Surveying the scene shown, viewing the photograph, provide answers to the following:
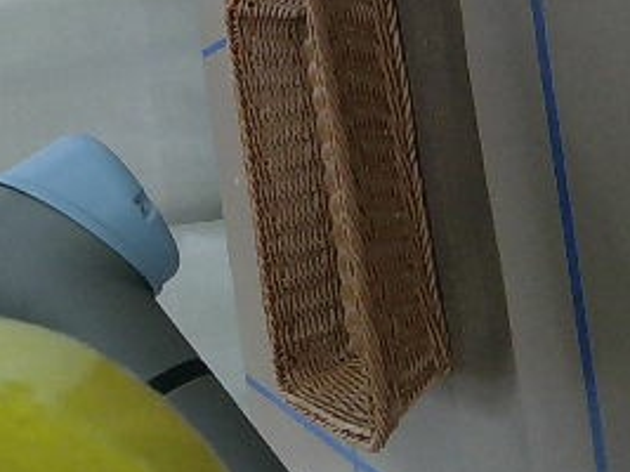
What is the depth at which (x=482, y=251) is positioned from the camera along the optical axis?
2.190 ft

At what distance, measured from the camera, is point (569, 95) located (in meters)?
0.55

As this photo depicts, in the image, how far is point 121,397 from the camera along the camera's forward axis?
0.390 ft

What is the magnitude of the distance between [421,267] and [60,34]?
4.100ft

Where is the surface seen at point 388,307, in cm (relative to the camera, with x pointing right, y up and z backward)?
(4.4, -4.4, -70.3)

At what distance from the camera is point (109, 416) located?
0.364ft

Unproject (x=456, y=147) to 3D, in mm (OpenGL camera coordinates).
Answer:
(84, 54, -674)

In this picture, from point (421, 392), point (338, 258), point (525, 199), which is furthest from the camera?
point (338, 258)

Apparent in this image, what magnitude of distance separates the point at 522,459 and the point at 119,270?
0.33 meters

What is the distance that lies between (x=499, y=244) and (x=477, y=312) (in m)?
0.06

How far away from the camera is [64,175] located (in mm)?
434

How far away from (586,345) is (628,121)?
0.411 feet

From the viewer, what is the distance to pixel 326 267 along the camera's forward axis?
0.89 m

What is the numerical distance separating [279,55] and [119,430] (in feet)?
2.64

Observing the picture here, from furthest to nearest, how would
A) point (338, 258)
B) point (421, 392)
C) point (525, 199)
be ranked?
point (338, 258)
point (421, 392)
point (525, 199)

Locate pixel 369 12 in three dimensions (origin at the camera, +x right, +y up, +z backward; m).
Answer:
(0.035, 0.144, -0.709)

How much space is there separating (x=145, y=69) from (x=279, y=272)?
1030mm

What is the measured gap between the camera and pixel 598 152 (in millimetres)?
533

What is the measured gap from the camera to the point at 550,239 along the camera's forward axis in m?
0.59

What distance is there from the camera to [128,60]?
1.83m

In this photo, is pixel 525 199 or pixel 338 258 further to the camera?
pixel 338 258
